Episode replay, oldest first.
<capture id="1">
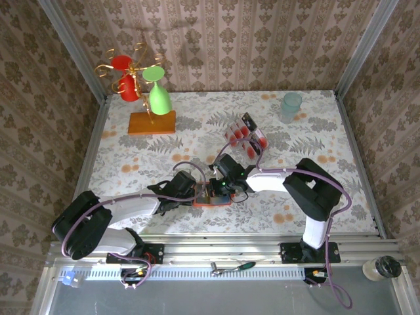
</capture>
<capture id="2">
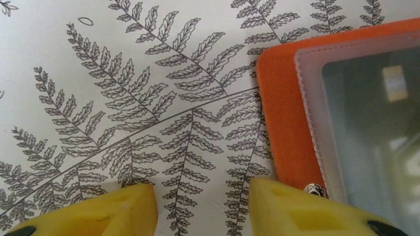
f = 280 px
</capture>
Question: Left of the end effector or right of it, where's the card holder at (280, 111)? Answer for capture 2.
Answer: right

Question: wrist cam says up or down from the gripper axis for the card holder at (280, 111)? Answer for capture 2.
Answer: up

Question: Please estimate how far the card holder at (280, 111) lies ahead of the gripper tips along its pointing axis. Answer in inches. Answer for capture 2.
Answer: 0.4 inches

